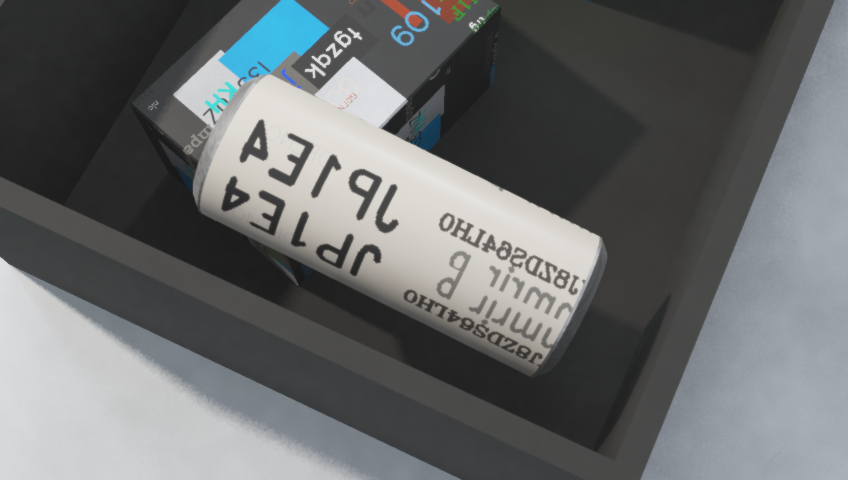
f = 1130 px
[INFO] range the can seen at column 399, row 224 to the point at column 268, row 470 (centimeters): 14
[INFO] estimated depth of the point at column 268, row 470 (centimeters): 45
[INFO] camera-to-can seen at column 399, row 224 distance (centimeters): 36
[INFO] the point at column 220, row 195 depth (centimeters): 37
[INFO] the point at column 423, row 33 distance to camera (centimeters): 43
